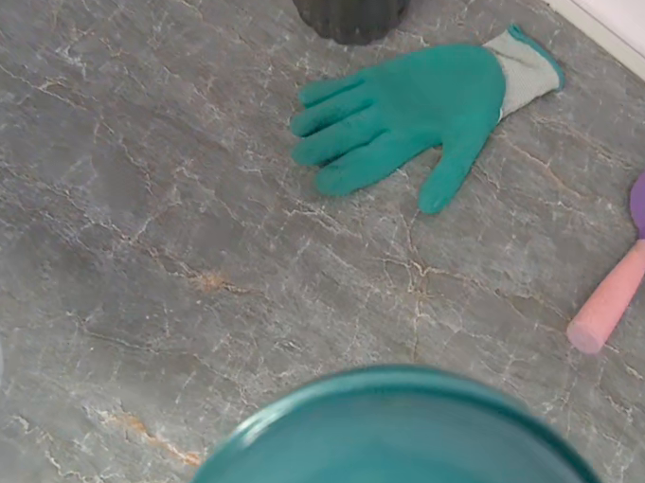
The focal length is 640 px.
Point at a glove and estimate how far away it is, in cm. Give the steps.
Position in the image: (434, 97)
Edges: (316, 165), (537, 97)
Size in the image = √((537 − 316)² + (165 − 97)²) = 231 px
True size ≈ 18.8 cm
Distance = focal length × true size / size in the image = 640 × 18.8 / 231 = 52.1 cm
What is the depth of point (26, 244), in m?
0.443
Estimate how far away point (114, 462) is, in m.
0.404
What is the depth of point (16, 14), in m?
0.502
